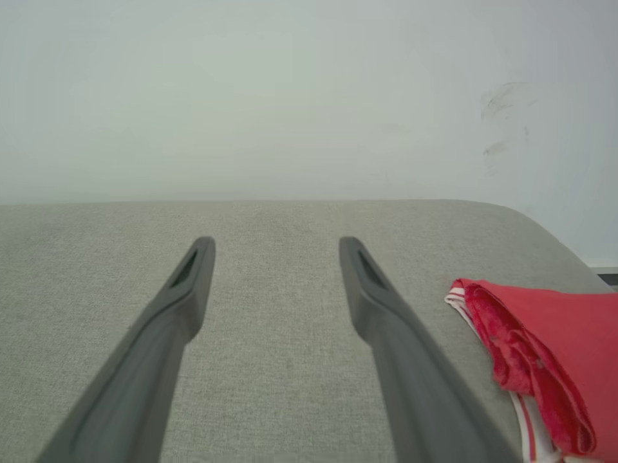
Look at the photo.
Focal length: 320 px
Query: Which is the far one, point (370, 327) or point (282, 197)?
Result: Point (282, 197)
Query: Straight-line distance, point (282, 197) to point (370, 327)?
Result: About 60.9 centimeters
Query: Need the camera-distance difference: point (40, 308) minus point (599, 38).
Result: About -26.2 centimeters
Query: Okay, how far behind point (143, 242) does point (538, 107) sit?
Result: About 22.4 centimeters
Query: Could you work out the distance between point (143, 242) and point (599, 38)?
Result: About 78.5 centimeters
